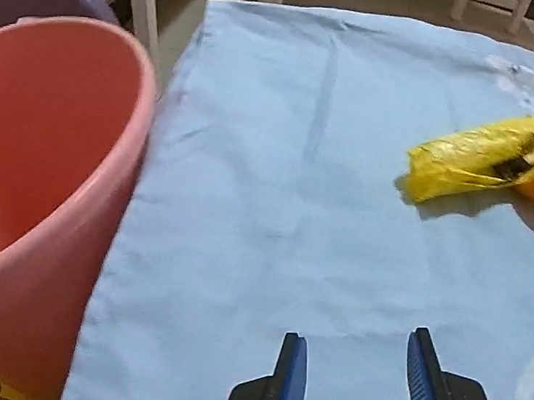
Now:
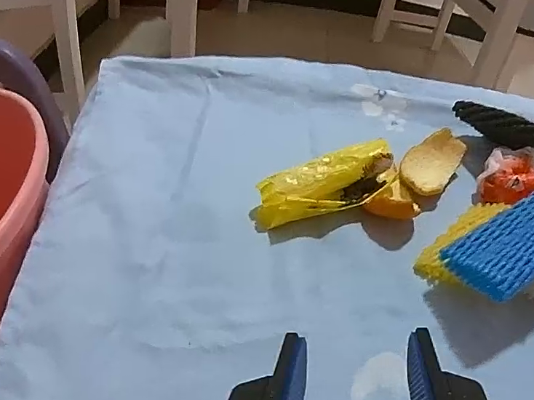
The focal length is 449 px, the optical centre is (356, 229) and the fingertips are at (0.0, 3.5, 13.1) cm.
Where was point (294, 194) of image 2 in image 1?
[453, 165]
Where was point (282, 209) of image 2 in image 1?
[440, 180]
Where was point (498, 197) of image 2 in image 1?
out of view
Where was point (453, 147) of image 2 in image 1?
out of view
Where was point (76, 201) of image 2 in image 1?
[188, 150]
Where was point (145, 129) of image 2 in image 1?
[265, 76]
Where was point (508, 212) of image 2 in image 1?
out of view
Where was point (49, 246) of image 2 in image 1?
[155, 201]
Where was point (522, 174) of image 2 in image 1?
out of view
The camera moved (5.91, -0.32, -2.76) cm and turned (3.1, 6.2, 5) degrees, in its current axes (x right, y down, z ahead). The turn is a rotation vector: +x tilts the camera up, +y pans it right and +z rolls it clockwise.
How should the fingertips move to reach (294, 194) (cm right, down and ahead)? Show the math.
In image 1: (453, 165)
Lens distortion: small
Corrected for the turn = (453, 165) rotated by (-3.1, -6.2, -5) degrees = (398, 185)
Parallax in x = 398 - 294 = 104 px
Pixels from centre = 398 - 356 = 42 px
Depth = (focal length · move right - pixels from centre · move ahead) / parallax = (449 · 5.91 - 42 · (-2.76)) / 104 = (2653.59 - (-115.92)) / 104 = 2769.51 / 104 = 26.6 cm
Right of the camera = (x - centre x) · depth / focal length = (294 - 356) · 26.6 / 449 = -3.7 cm
Down from the camera = (y - centre y) · depth / focal length = (194 - 229) · 26.6 / 449 = -2.1 cm
From the fingertips = (right, down, depth) - fingertips = (-3.7, -2.1, 26.6) - (0.0, 3.5, 13.1) = (-3.7, -5.6, 13.5) cm
Between the fingers? no
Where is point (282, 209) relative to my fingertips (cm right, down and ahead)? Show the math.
In image 1: (440, 180)
Lens distortion: small
Corrected for the turn = (440, 180) rotated by (-3.1, -6.2, -5) degrees = (387, 200)
Parallax in x = 387 - 282 = 105 px
Pixels from centre = 387 - 356 = 31 px
Depth = (focal length · move right - pixels from centre · move ahead) / parallax = (449 · 5.91 - 31 · (-2.76)) / 105 = (2653.59 - (-85.56)) / 105 = 2739.15 / 105 = 26.1 cm
Right of the camera = (x - centre x) · depth / focal length = (282 - 356) · 26.1 / 449 = -4.3 cm
Down from the camera = (y - centre y) · depth / focal length = (209 - 229) · 26.1 / 449 = -1.2 cm
From the fingertips = (right, down, depth) - fingertips = (-4.3, -1.2, 26.1) - (0.0, 3.5, 13.1) = (-4.3, -4.7, 13.0) cm
Between the fingers? no
